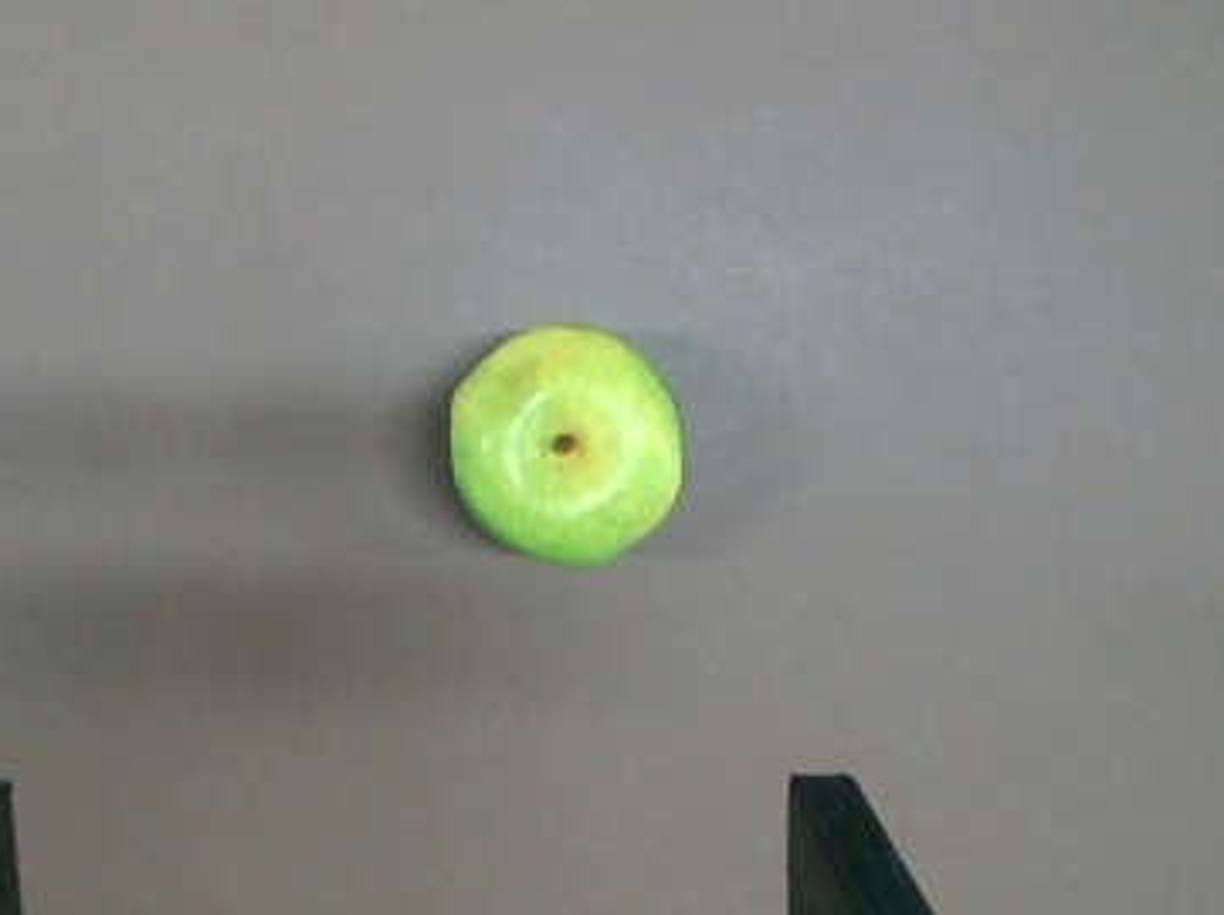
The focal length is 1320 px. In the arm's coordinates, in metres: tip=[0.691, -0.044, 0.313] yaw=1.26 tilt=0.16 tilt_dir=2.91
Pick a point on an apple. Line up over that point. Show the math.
Apple: pixel (564, 438)
Where the gripper would land: (465, 524)
Gap right in the picture ≈ 0.034 m
Gap up in the picture ≈ 0.034 m
Picture right, in the arm's axes = (cos(yaw), sin(yaw)) = (cos(1.26), sin(1.26)) = (0.306, 0.952)
Picture up, in the arm's axes = (-sin(yaw), cos(yaw)) = (-0.952, 0.306)
Move = gap right × picture right + gap up × picture up = 0.034 × (0.306, 0.952) + 0.034 × (-0.952, 0.306) = (-0.022, 0.043) m
New position = tip + move = (0.691, -0.044) + (-0.022, 0.043) = (0.669, -0.001) m
Length of the move = √((-0.022)² + 0.043²) = 0.048 m
Already lined up (within 0.02 m)? 0.048 ≥ 0.02, so no
